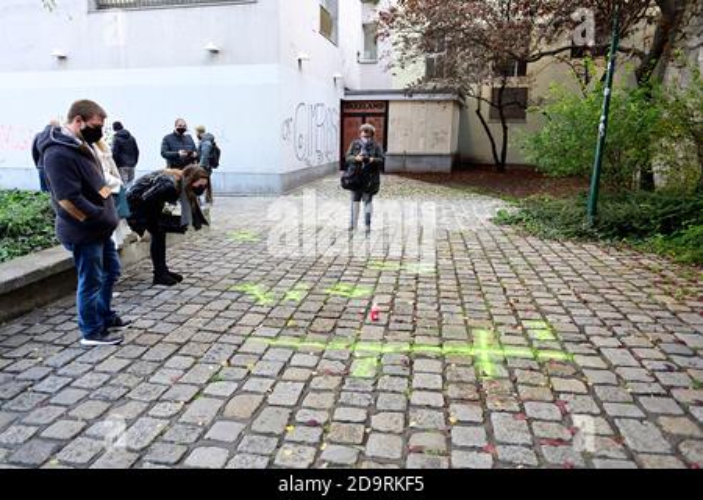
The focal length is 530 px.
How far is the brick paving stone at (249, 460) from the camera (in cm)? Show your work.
Endpoints: (228, 461), (268, 462)
True span ≈ 20.3 cm
Span in the image = √((268 - 228)² + (462 - 461)²) = 40 px
Distance = focal length × true span / span in the image = 530 × 20.3 / 40 = 269.0 cm
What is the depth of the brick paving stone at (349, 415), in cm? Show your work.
Endpoints: (333, 414), (367, 416)
True span ≈ 19.8 cm
Span in the image = √((367 - 333)² + (416 - 414)²) = 34 px
Distance = focal length × true span / span in the image = 530 × 19.8 / 34 = 308.6 cm
